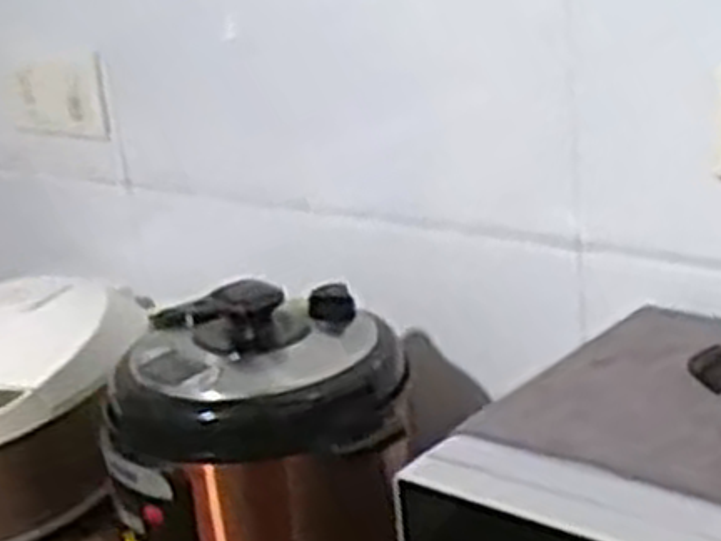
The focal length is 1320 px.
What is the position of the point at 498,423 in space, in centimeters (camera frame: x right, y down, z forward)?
(9.4, 10.5, 89.7)

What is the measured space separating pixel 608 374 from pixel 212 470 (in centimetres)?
33.7

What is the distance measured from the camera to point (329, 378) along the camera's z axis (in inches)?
43.32

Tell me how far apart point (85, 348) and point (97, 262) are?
1.501 ft

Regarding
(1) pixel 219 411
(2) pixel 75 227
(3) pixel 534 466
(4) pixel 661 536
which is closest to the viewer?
(4) pixel 661 536

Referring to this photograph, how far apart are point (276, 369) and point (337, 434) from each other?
8.8 centimetres

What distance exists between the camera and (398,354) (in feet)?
3.76

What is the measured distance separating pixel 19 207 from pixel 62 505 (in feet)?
2.11

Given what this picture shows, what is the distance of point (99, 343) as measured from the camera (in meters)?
1.38

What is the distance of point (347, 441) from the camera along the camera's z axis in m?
1.05

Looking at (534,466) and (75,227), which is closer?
(534,466)

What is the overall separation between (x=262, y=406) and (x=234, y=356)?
69 mm

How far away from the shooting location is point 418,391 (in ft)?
3.64

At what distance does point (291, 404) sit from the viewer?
42.59 inches

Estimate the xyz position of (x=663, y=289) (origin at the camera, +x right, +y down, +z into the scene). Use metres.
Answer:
(0.261, 0.017, 1.125)

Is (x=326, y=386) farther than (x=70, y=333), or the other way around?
(x=70, y=333)

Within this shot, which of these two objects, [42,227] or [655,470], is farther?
[42,227]

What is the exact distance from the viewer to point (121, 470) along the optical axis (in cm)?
110.6

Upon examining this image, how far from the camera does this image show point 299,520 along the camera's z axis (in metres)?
1.09

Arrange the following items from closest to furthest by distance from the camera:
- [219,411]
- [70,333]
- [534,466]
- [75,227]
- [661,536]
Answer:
[661,536] → [534,466] → [219,411] → [70,333] → [75,227]

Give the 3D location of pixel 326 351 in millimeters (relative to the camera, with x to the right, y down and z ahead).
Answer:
(-29, 70, 1130)

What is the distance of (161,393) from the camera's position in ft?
3.60

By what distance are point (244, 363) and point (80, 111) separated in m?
0.48
